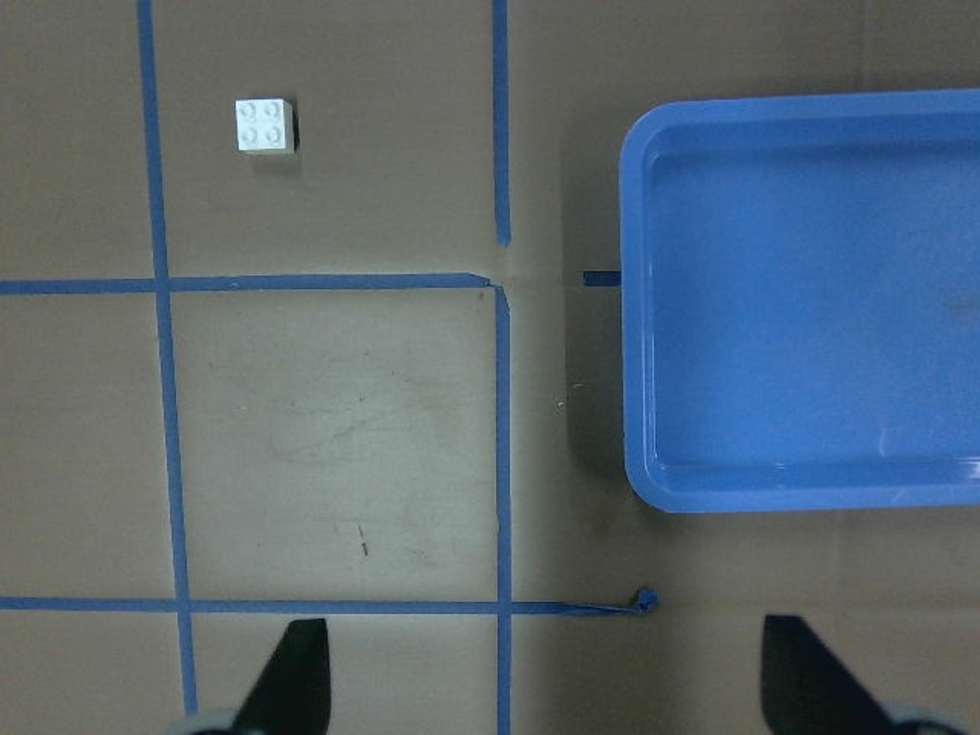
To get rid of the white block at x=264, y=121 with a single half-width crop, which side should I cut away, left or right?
left

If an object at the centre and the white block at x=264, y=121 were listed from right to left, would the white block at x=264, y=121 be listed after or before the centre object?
after

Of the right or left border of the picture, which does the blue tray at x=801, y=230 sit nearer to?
right

